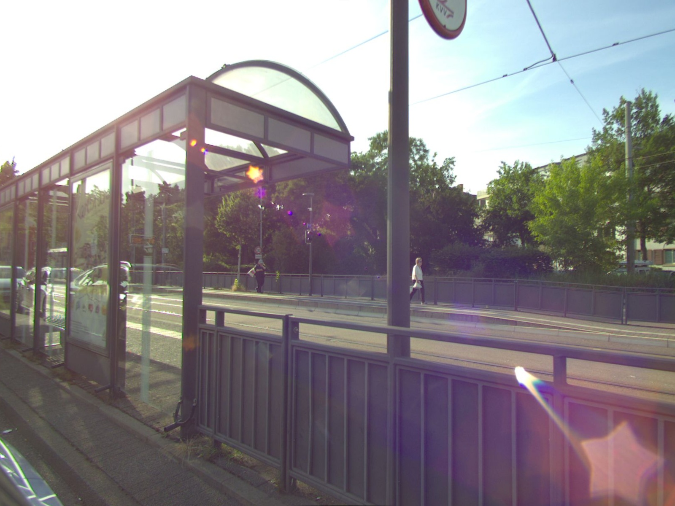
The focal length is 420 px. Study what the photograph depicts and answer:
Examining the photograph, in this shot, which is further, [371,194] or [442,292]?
[371,194]

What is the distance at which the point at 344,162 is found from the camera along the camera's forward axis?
4.35m

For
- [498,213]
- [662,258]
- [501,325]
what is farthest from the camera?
[662,258]

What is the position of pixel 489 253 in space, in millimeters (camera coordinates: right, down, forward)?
(9893, 9, 27234)

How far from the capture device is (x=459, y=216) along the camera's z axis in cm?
3274

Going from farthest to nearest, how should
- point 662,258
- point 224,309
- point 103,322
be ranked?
point 662,258 → point 224,309 → point 103,322

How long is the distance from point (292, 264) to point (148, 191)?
28.3 m

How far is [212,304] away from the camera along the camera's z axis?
18.6 m

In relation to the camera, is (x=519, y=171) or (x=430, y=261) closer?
(x=430, y=261)

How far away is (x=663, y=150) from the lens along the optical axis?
32.7 metres

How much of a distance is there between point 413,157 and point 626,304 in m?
11.8

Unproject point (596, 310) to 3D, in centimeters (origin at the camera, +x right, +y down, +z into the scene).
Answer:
(718, 155, 1150)

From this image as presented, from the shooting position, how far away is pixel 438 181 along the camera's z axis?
39.3 m

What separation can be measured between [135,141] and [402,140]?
2786 millimetres

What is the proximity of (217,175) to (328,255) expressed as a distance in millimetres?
27787

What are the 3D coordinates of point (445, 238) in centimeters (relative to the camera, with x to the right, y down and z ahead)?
(834, -105, 3228)

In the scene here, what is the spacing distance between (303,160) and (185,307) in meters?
13.7

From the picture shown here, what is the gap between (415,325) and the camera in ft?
37.8

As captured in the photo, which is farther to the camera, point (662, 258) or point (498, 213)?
point (662, 258)

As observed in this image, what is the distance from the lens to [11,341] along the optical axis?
6.69m

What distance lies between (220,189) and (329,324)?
667 cm

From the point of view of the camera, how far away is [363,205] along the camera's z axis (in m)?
29.4

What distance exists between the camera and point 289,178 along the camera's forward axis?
5082 millimetres
